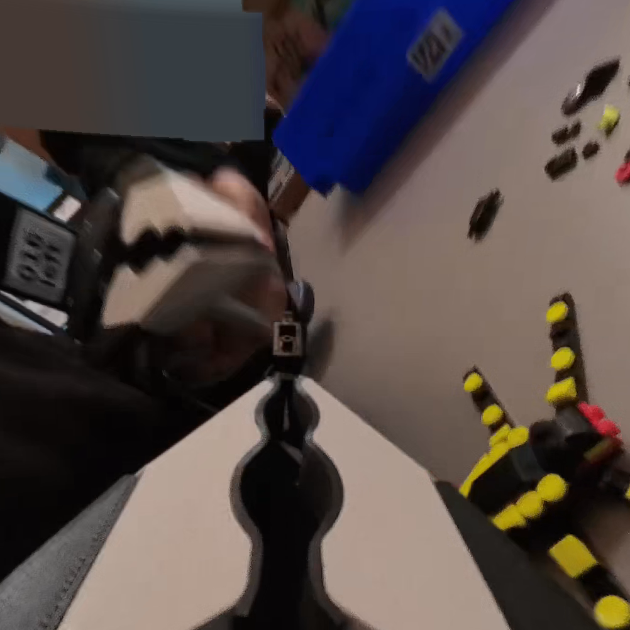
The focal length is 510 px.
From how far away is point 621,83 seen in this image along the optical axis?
27.9 centimetres

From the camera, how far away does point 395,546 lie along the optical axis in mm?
75

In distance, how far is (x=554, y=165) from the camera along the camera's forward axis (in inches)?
10.83

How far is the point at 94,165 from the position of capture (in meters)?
0.351

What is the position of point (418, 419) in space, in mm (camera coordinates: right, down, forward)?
(51, 55, 253)

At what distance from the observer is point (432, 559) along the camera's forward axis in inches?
2.87

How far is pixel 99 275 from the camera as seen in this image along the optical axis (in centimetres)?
23.8

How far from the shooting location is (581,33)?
0.344 meters

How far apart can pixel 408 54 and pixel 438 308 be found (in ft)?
0.930

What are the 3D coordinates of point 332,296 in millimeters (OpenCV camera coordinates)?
(13, -9, 467)

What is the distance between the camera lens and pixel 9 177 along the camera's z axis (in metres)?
5.207

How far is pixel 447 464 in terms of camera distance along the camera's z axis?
0.215 meters

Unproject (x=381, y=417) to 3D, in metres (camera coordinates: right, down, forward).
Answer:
(0.036, 0.061, 0.282)
